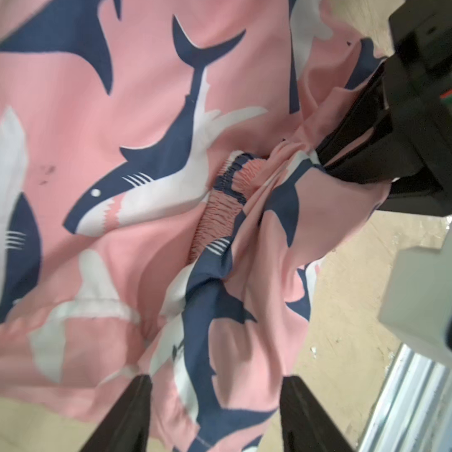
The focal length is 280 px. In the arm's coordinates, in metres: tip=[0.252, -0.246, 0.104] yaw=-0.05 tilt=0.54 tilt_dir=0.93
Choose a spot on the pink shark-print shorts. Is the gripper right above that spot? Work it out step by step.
Pink shark-print shorts: pixel (91, 212)
Going straight down, the gripper lands at: (193, 338)
Error right in the picture ≈ -0.050 m
Error up in the picture ≈ 0.060 m
Picture right, in the arm's axes = (cos(yaw), sin(yaw)) = (cos(-0.05), sin(-0.05)) = (0.999, -0.050)
Picture up, in the arm's axes = (-sin(yaw), cos(yaw)) = (0.050, 0.999)
Move = error right · picture right + error up · picture up = -0.050 · (0.999, -0.050) + 0.060 · (0.050, 0.999) = (-0.047, 0.062) m
Target = tip + move = (0.252, -0.246) + (-0.047, 0.062) = (0.205, -0.184) m
Distance to move = √((-0.047)² + 0.062²) = 0.078 m
Lined up (within 0.02 m)? 0.078 ≥ 0.02, so no
